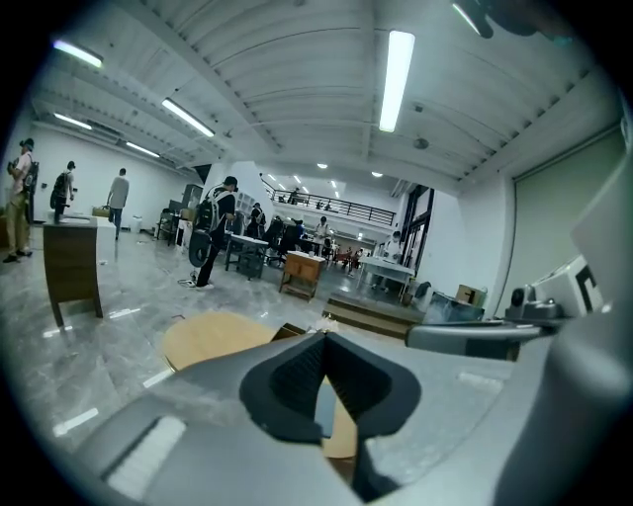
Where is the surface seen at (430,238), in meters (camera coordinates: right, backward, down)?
(2.598, -3.036, -0.403)

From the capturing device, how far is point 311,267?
7.733 feet

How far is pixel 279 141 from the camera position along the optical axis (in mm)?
2503

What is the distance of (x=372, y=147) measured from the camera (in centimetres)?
209.3

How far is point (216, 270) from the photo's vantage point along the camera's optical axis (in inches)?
100.75

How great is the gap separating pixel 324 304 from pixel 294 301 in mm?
539

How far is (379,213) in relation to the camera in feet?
17.364

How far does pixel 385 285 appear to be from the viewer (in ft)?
11.626

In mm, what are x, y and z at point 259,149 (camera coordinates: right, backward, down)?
(-1360, -2802, -2387)

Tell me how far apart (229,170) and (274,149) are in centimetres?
169.0

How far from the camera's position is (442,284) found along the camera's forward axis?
2.171 m

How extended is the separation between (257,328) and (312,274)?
1.641 meters

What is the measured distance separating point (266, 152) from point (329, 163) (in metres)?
1.480

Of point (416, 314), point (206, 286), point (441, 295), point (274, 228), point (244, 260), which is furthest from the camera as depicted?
point (274, 228)

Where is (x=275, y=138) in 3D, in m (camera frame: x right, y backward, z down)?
(-0.875, -2.414, -2.292)

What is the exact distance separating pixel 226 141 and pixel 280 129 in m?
1.578

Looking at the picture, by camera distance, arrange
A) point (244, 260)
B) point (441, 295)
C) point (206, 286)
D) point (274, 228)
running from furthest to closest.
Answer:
point (274, 228) → point (244, 260) → point (206, 286) → point (441, 295)

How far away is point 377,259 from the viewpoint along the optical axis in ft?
9.906

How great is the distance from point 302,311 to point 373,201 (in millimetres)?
4891

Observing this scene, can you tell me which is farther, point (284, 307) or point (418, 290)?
point (418, 290)

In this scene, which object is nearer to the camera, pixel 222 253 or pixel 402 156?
pixel 402 156

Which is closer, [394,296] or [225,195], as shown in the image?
[225,195]

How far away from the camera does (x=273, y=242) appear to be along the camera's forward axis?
3.402m
